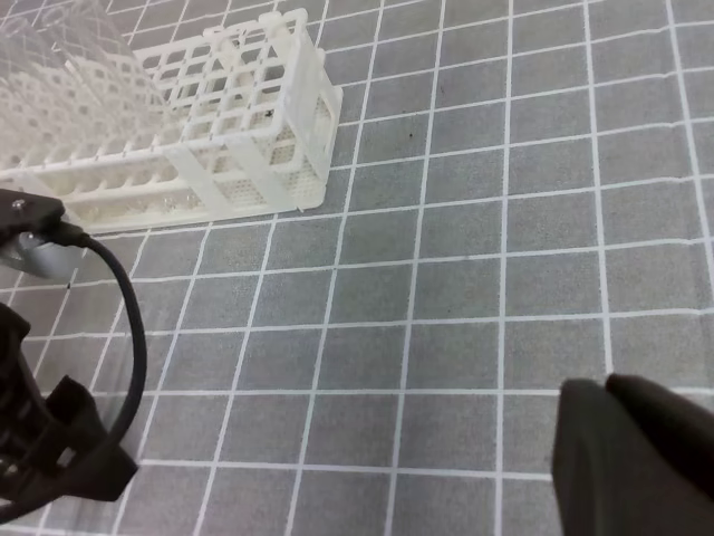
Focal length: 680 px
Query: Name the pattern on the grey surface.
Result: A grid of white lines
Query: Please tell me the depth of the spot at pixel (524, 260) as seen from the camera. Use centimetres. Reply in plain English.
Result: The camera is 34.2 cm from the spot at pixel (524, 260).
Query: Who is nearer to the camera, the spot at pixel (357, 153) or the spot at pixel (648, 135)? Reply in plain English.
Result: Should be the spot at pixel (648, 135).
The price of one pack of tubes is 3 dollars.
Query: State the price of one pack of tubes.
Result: 3 dollars
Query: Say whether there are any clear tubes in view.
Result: Yes, there are.
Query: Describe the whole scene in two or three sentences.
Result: A white plastic rack with a grid of square openings stands at the upper left, with clear tubes in its left part. It sits on a grey surface covered in white grid lines. Dark gripper parts show at the left and lower right edges, and a black cable loops on the left.
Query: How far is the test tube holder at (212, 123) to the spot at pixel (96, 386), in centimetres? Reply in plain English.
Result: About 16.3 cm apart.
